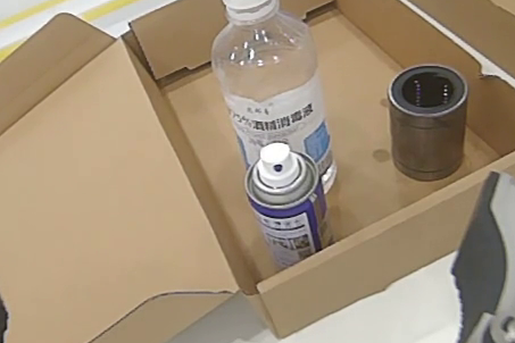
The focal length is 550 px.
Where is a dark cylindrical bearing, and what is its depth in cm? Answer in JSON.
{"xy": [429, 119], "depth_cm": 35.1}
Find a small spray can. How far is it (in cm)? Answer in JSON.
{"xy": [288, 209], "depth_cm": 30.6}
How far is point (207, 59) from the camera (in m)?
0.554
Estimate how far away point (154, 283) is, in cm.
33.1
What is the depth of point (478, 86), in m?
0.383
